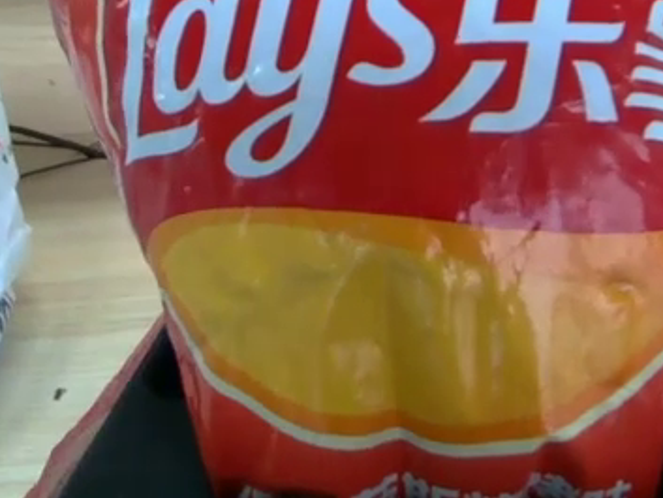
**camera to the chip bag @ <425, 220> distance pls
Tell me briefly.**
The range from the camera to the chip bag @ <425, 220> is 5.9 centimetres.

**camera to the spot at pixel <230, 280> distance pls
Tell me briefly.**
The range from the camera to the spot at pixel <230, 280> is 6.5 centimetres.

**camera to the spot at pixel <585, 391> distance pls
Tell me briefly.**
The range from the camera to the spot at pixel <585, 391> is 6.3 centimetres.

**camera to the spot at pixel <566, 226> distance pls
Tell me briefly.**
The range from the camera to the spot at pixel <566, 226> is 6.0 centimetres.

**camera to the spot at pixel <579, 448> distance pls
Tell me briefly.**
The range from the camera to the spot at pixel <579, 448> is 6.4 centimetres.

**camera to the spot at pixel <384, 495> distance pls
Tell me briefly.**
The range from the camera to the spot at pixel <384, 495> is 6.7 centimetres.

